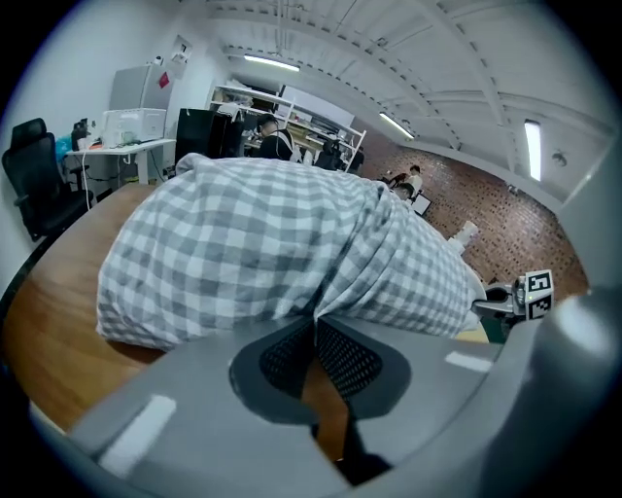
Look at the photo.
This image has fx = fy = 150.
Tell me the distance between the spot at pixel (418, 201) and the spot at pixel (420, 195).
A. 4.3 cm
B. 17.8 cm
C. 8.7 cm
B.
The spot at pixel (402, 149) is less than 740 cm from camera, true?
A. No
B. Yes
B.
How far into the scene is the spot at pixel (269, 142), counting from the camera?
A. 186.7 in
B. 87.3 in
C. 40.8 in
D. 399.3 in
C.
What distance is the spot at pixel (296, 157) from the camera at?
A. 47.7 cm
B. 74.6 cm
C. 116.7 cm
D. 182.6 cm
C.
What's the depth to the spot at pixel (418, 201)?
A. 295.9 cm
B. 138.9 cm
A.
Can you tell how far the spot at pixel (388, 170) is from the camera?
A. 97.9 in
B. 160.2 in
B.
